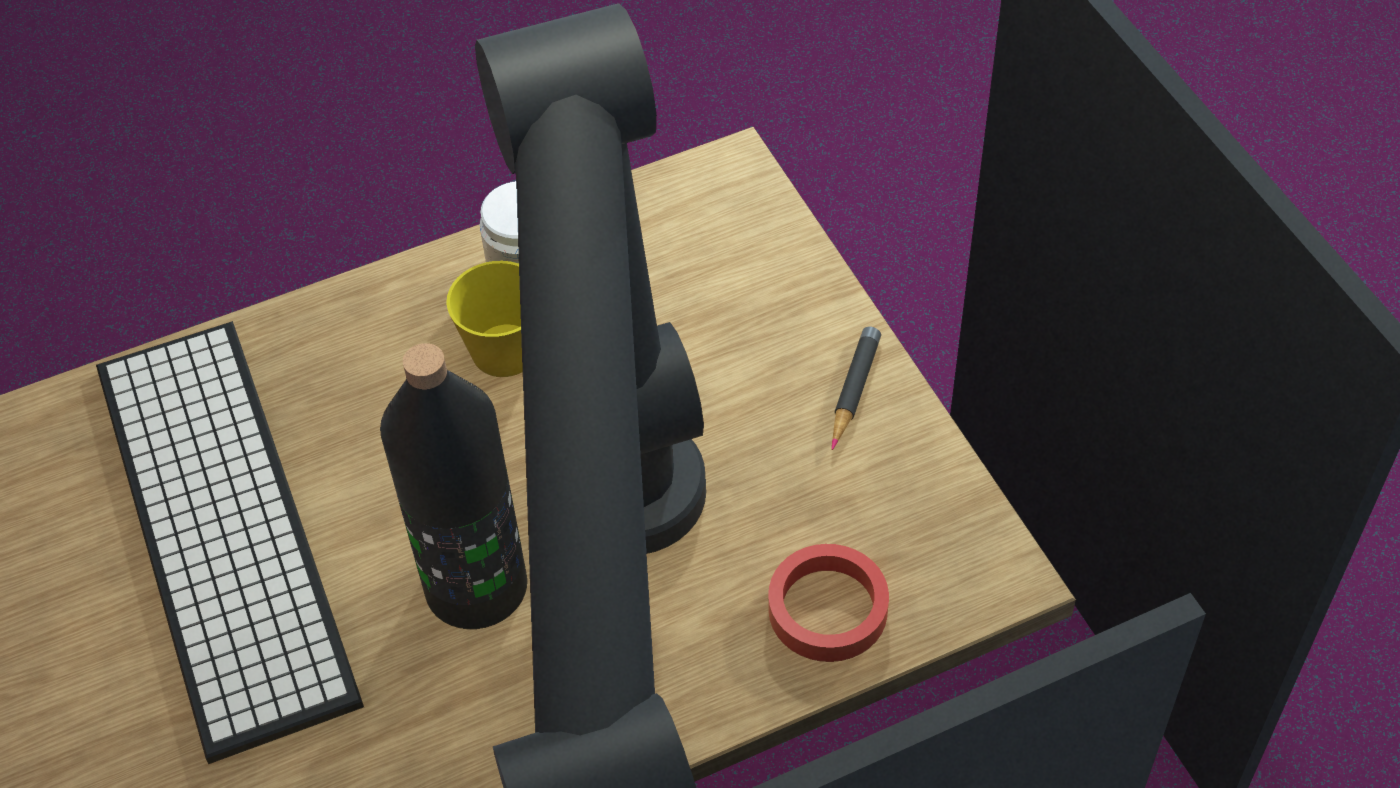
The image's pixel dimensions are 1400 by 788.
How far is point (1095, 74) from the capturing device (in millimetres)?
1878

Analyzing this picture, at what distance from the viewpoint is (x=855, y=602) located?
1628mm

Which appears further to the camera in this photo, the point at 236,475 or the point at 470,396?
the point at 236,475

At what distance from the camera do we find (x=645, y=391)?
1.538 metres

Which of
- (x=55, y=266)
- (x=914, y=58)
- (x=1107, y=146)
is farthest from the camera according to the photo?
(x=914, y=58)

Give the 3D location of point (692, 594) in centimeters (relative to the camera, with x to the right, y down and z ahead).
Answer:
(-0.6, 16.9, 163.7)

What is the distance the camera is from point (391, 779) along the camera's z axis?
1542 millimetres

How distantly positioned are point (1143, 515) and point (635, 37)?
1.010m

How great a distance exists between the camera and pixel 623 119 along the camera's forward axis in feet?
4.543

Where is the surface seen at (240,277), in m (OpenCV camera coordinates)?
(-0.661, -0.168, 2.787)

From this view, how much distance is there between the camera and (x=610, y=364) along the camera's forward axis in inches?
50.62

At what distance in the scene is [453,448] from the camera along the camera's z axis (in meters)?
1.432

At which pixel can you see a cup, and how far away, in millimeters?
(489, 312), 1801 millimeters

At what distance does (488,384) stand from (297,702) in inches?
14.11

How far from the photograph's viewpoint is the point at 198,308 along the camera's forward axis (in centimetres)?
275.5

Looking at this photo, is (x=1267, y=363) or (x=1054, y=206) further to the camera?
(x=1054, y=206)

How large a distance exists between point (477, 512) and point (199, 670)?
11.40 inches

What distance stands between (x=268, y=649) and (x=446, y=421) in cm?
30.9
